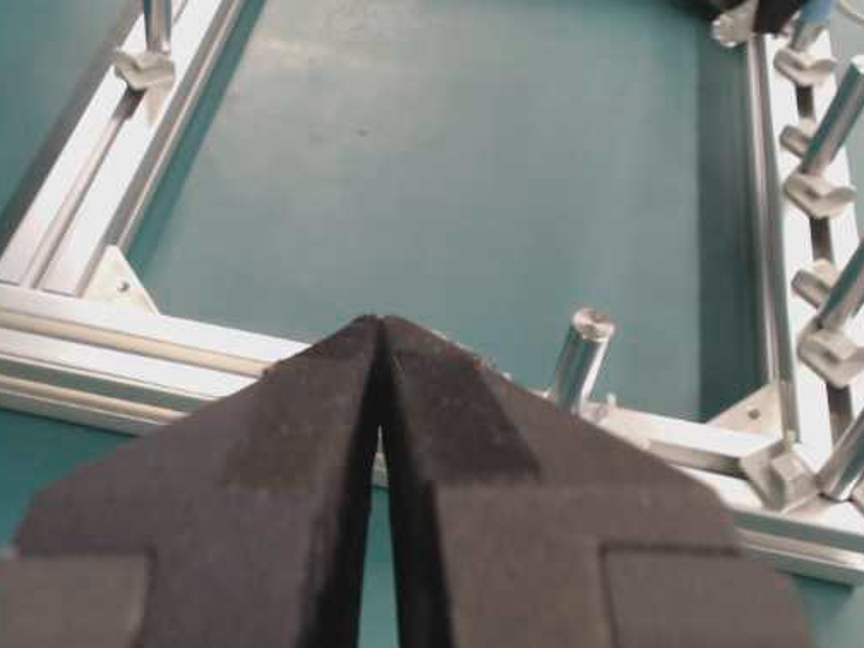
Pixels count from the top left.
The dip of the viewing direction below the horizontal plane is 48°.
